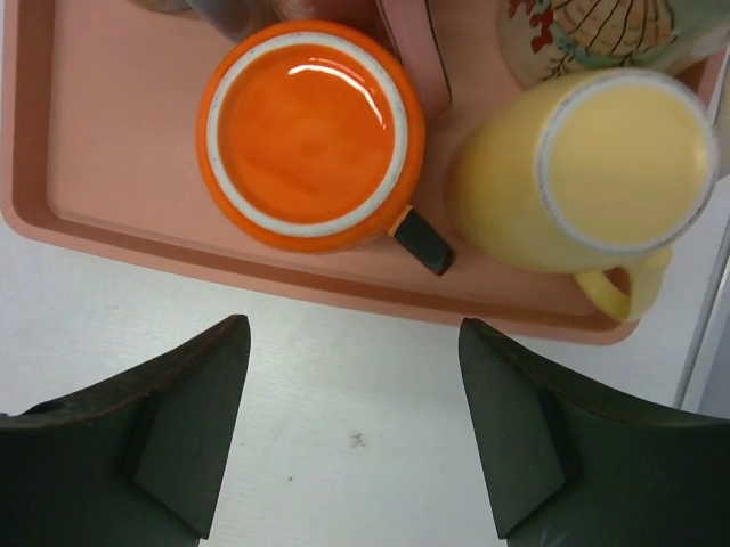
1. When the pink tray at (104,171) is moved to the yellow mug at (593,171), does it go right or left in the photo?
right
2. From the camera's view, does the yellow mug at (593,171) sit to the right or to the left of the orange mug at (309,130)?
right
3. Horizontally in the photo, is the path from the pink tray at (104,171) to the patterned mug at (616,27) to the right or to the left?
right
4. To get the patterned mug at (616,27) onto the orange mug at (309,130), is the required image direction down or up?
down
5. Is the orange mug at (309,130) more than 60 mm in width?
yes
